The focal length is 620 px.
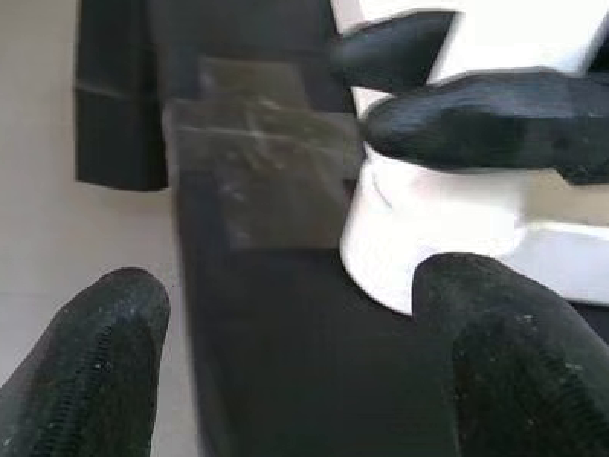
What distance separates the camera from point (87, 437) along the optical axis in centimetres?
6.3

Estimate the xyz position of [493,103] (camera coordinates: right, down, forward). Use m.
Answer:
(0.051, -0.034, 0.171)

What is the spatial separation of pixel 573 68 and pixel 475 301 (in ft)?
0.399

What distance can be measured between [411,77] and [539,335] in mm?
172

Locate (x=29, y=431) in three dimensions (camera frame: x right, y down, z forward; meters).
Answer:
(-0.027, 0.020, 0.060)

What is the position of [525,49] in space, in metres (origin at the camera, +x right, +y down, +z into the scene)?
(0.062, -0.050, 0.177)

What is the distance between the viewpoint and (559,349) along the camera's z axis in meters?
0.071

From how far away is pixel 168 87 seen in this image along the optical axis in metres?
0.321

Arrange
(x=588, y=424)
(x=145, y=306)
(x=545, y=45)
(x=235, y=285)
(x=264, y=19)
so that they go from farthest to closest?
(x=264, y=19), (x=235, y=285), (x=545, y=45), (x=145, y=306), (x=588, y=424)

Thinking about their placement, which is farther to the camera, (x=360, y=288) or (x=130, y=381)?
(x=360, y=288)

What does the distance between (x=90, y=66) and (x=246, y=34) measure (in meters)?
0.586

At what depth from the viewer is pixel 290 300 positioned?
233mm

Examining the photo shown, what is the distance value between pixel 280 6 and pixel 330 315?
26.7 cm

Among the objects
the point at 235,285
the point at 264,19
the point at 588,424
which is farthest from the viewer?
the point at 264,19

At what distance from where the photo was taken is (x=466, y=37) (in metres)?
0.186

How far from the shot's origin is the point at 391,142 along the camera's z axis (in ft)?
0.599

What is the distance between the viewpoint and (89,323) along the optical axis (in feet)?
0.254

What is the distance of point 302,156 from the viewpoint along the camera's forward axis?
0.985 ft

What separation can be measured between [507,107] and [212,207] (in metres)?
0.131

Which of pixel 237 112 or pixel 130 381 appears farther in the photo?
pixel 237 112

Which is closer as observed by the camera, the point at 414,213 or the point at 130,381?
the point at 130,381

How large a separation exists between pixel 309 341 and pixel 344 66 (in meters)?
0.101

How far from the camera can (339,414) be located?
0.670 ft
